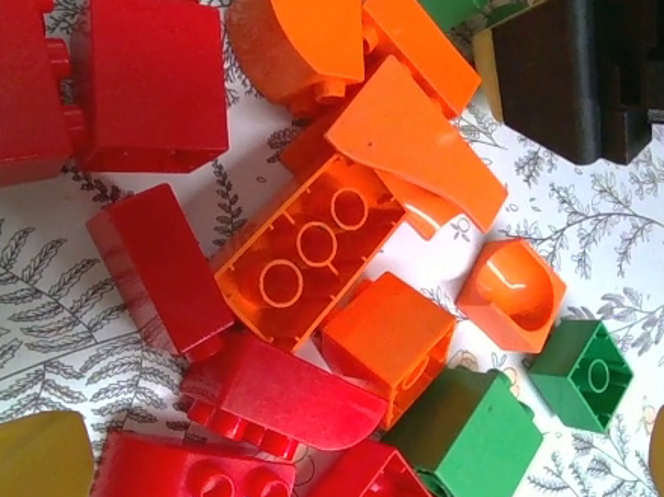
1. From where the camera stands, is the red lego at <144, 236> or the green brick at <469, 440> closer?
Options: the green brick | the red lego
the red lego
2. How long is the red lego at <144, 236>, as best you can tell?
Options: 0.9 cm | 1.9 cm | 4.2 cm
4.2 cm
